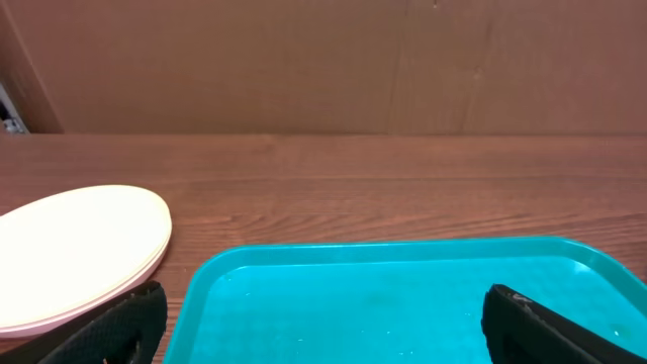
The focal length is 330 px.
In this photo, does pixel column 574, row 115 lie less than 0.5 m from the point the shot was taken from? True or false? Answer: False.
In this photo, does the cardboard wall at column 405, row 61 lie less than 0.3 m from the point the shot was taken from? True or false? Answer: False.
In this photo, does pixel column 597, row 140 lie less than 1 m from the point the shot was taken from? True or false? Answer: True.
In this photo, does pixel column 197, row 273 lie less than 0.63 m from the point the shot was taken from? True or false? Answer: True.
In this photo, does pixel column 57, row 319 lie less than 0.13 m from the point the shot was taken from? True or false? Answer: False.
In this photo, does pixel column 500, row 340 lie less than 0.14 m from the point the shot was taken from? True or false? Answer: True.
